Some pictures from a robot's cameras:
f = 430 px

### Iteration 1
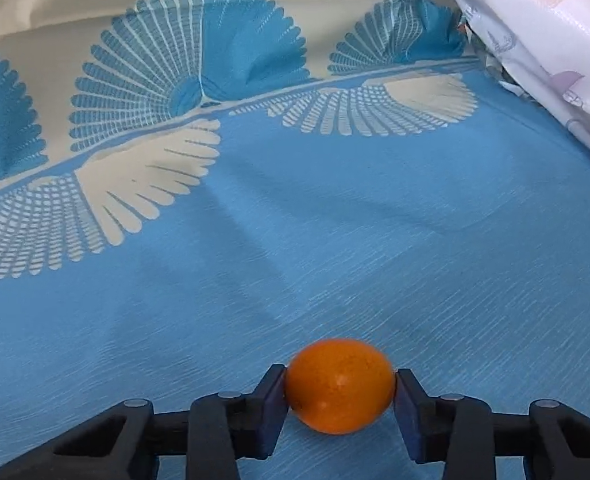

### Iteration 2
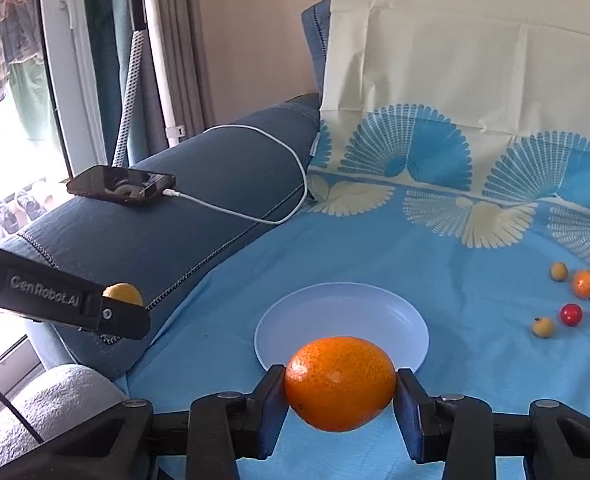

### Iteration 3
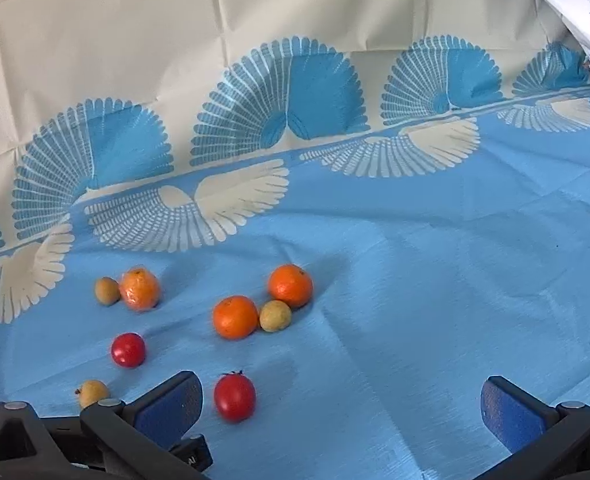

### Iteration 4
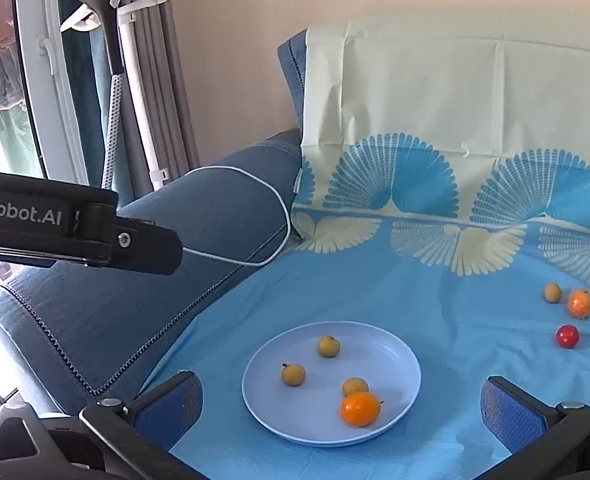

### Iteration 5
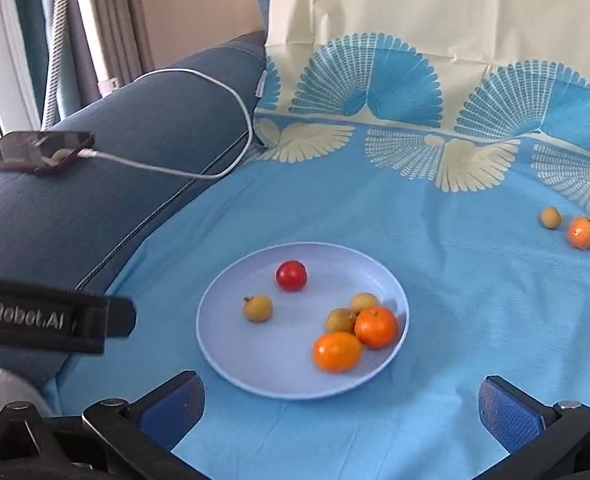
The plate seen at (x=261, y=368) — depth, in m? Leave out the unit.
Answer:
0.361
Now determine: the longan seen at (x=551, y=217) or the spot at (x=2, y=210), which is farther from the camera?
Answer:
longan seen at (x=551, y=217)
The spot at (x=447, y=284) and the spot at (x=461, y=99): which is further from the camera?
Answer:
spot at (x=461, y=99)
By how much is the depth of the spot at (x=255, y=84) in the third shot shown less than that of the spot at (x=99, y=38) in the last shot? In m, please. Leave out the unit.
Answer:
0.266
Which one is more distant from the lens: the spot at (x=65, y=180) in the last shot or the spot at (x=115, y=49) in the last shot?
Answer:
spot at (x=115, y=49) in the last shot
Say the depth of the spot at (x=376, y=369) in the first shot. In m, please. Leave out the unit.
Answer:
0.124
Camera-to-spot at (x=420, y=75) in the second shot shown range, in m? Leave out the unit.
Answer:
0.744
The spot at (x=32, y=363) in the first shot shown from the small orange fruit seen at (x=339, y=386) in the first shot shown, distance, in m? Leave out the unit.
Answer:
0.156
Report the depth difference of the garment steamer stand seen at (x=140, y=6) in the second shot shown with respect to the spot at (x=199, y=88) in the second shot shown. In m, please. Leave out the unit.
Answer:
-0.377
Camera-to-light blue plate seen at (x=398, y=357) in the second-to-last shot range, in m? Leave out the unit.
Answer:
0.471
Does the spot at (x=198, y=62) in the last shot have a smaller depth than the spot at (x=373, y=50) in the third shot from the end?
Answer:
Nope
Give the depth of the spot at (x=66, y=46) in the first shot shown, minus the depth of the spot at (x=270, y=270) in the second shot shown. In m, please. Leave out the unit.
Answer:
-0.321
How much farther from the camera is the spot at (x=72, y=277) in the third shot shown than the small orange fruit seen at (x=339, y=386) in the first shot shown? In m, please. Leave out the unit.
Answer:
0.334
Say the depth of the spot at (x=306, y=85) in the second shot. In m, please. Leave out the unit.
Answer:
1.083
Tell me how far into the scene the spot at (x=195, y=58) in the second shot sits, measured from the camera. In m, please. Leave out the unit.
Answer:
1.157
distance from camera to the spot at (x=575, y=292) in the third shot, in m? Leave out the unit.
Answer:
0.306
